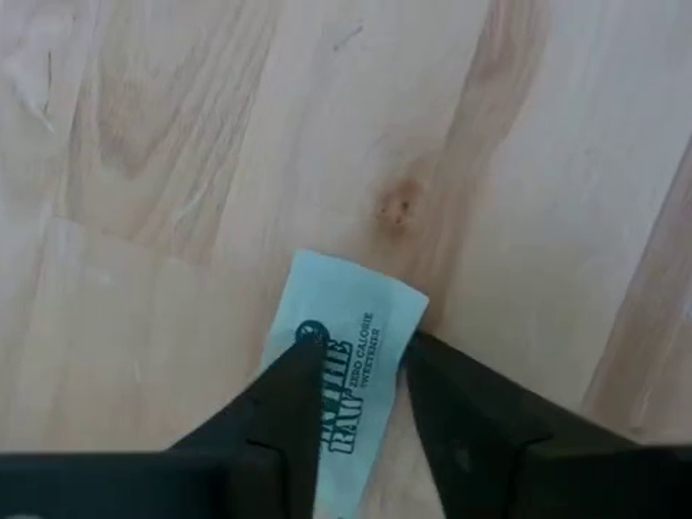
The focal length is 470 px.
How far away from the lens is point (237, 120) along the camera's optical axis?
0.362 ft

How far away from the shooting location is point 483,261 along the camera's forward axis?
0.342 feet

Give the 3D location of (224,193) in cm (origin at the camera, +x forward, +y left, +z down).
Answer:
(11.3, 3.0, -1.6)

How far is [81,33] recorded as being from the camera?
4.53 inches

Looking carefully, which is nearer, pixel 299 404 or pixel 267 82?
pixel 299 404

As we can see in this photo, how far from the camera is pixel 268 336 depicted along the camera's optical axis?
0.375 ft

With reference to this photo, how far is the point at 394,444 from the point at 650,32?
101 mm

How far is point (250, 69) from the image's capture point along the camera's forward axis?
108mm

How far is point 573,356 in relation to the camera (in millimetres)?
103

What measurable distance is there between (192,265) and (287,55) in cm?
5.6

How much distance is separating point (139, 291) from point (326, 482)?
0.223ft

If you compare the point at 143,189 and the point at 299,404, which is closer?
the point at 299,404

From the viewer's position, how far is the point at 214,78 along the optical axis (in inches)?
4.34

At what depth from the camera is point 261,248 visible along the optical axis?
0.370 feet

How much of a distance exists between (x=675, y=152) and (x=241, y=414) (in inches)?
3.77

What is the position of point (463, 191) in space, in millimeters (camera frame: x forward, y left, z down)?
(103, -25, -15)

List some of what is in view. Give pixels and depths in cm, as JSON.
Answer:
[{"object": "pale green sachet", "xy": [351, 339], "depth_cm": 10.6}]
